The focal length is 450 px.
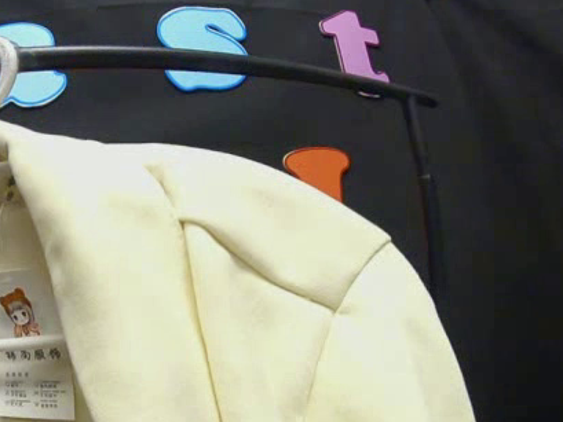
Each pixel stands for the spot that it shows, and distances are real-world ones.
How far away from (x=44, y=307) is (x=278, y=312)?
12.0 cm

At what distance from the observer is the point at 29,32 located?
732 millimetres

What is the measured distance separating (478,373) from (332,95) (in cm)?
92.6

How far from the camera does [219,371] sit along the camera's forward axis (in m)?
0.145

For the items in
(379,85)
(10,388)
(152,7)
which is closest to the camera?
(10,388)

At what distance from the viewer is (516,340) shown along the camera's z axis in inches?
45.06

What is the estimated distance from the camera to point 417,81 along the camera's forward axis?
1.150 metres

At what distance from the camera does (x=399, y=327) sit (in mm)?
167

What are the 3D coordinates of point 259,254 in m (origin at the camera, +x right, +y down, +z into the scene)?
(-0.009, 0.020, 0.174)

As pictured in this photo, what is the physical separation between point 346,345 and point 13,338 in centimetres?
16.5

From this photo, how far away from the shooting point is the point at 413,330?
0.549 feet

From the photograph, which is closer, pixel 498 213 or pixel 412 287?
pixel 412 287

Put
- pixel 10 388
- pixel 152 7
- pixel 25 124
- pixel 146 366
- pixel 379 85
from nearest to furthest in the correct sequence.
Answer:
pixel 146 366
pixel 10 388
pixel 379 85
pixel 25 124
pixel 152 7

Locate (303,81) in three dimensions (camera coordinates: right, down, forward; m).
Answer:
(0.023, -0.123, 0.356)

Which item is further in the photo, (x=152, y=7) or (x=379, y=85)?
(x=152, y=7)

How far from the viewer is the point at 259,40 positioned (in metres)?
0.930

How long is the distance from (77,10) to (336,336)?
931mm

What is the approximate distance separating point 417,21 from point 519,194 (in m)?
0.651

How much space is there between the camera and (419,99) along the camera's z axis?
47.5 centimetres

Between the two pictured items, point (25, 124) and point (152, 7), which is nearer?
point (25, 124)

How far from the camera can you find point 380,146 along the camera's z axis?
1.043 meters

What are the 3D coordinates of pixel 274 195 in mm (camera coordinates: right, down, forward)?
(-3, -7, 183)

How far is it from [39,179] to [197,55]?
0.177 metres
